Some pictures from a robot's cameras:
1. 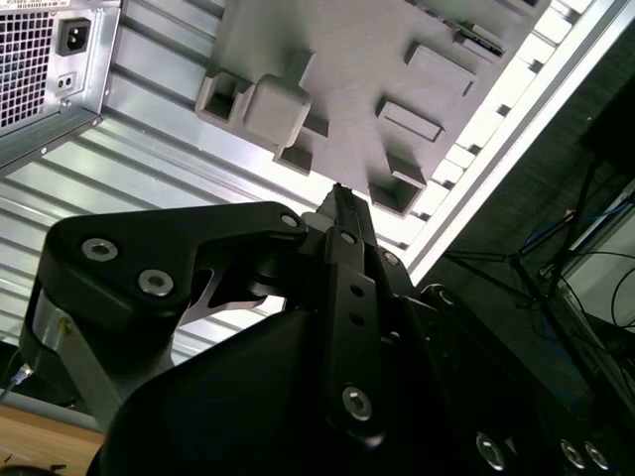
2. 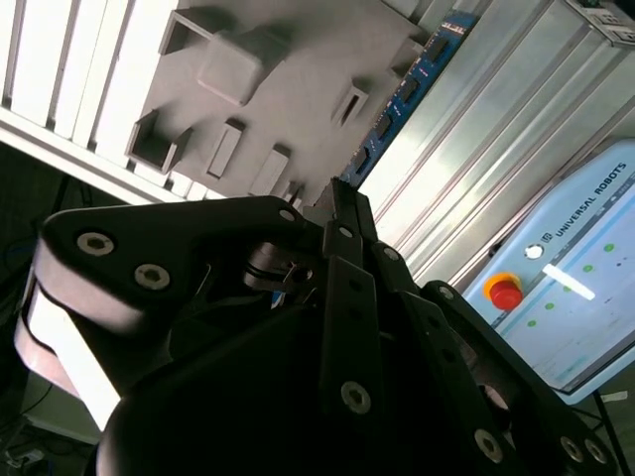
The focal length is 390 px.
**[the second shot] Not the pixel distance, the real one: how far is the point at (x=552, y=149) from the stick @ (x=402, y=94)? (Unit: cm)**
25.9 centimeters

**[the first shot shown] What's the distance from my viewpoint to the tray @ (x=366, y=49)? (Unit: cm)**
30.8 centimeters

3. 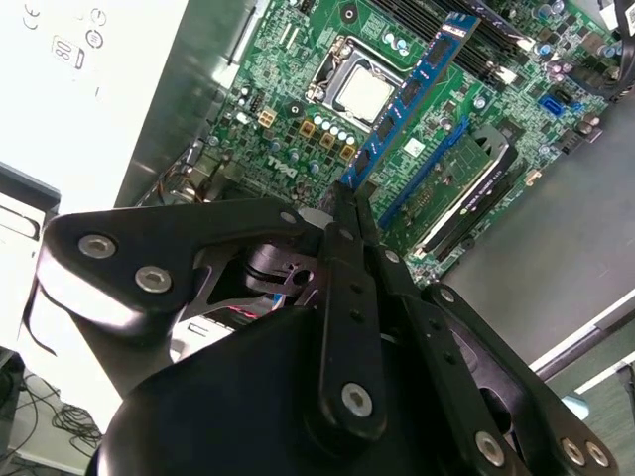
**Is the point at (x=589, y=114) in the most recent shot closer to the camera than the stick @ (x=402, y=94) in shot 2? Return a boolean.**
false

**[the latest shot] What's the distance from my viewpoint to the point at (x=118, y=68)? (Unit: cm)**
15.3 centimeters

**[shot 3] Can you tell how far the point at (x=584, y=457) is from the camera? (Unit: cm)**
7.9 centimeters

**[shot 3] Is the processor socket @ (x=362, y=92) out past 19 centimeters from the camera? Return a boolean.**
true

